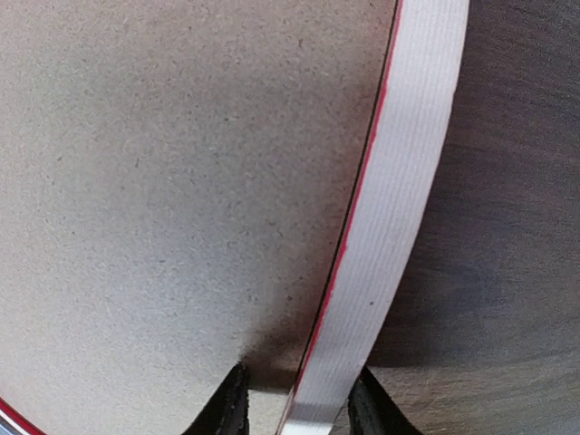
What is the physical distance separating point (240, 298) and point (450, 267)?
0.07 meters

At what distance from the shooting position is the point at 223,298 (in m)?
0.10

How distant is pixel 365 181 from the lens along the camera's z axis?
0.223 feet

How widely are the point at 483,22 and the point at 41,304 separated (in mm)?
214

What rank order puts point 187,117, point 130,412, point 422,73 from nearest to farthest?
point 422,73, point 187,117, point 130,412

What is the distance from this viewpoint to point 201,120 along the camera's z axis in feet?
0.27

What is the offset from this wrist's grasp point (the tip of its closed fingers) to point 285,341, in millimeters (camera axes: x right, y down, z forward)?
(-5, -13, 5)

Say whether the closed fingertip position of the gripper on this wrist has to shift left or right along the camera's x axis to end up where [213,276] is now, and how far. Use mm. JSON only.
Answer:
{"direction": "left", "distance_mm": 28}

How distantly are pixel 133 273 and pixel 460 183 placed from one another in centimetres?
11.2

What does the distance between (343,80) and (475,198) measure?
0.168 feet

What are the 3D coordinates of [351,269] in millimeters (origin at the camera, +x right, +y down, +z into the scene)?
(14, 13, 72)

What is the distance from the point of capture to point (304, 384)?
0.268ft

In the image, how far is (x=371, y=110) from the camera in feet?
0.24

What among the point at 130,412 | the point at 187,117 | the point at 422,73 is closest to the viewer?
the point at 422,73

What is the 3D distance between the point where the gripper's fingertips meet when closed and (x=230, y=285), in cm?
3.9

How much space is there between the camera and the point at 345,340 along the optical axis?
0.08m

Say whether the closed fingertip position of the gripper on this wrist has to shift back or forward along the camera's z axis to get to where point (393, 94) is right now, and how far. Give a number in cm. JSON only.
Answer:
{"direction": "back", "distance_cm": 2.9}

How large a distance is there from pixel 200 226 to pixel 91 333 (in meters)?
0.08

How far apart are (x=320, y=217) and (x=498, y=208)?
56 millimetres

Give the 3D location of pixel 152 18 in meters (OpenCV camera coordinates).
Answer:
(-0.045, -0.063, 0.077)

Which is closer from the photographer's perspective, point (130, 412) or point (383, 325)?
point (383, 325)

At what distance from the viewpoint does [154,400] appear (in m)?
0.12

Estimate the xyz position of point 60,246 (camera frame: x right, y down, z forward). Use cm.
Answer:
(-9.6, 1.3, 10.0)

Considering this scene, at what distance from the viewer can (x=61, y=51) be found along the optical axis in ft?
0.27

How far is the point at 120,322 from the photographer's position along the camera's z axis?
10.5 cm

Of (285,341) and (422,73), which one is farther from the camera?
(285,341)
